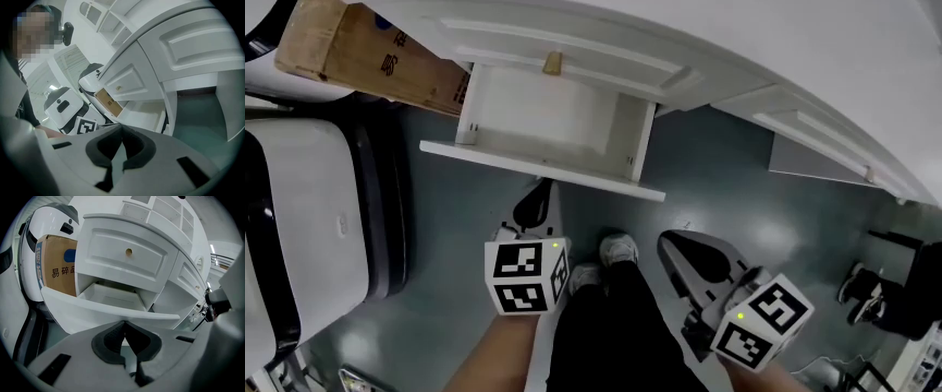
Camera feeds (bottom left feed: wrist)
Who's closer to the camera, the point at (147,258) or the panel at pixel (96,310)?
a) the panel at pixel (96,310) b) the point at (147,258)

a

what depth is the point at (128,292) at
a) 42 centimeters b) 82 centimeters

a

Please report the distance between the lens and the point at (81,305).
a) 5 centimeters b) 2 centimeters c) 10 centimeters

c

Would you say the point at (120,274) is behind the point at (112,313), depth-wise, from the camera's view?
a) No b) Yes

b

